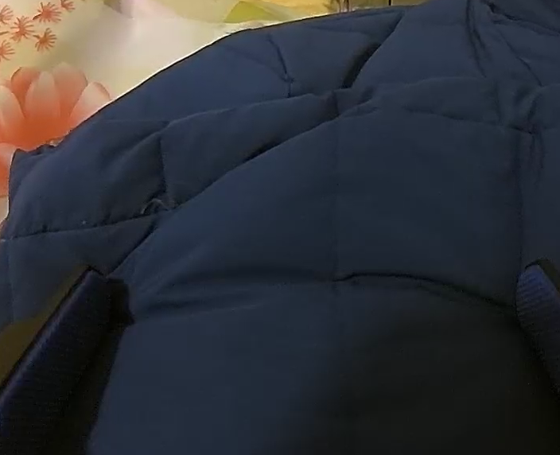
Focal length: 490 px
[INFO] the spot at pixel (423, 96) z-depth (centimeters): 13
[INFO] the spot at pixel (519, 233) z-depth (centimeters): 11
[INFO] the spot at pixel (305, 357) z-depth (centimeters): 10
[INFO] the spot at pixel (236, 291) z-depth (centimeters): 11
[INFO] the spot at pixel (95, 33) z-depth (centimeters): 21
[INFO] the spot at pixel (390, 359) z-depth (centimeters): 9
